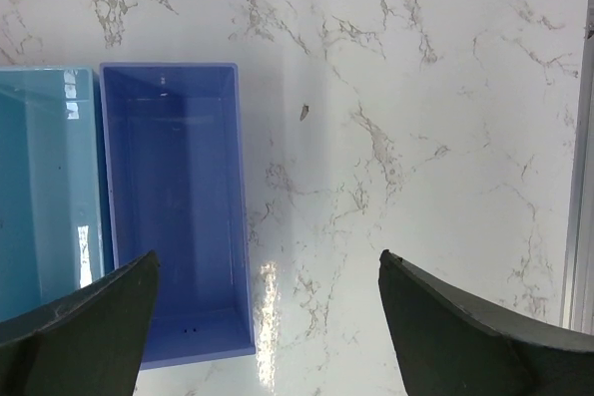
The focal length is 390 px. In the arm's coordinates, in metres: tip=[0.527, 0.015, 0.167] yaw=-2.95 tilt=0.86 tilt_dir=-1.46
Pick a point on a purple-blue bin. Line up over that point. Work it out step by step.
Purple-blue bin: pixel (170, 198)
Where the gripper would land: (252, 236)
Error right in the picture ~ -0.060 m
Error up in the picture ~ 0.028 m
Picture right, in the arm's axes = (cos(yaw), sin(yaw)) = (cos(-2.95), sin(-2.95)) = (-0.982, -0.190)
Picture up, in the arm's axes = (-sin(yaw), cos(yaw)) = (0.190, -0.982)
Move = error right * picture right + error up * picture up = -0.060 * (-0.982, -0.190) + 0.028 * (0.190, -0.982) = (0.064, -0.016) m
New position = tip + move = (0.527, 0.015) + (0.064, -0.016) = (0.591, -0.001) m
Length of the move = sqrt(0.064**2 + (-0.016)**2) = 0.066 m
Lined up before the move (within 0.02 m)? 0.066 >= 0.02, so no
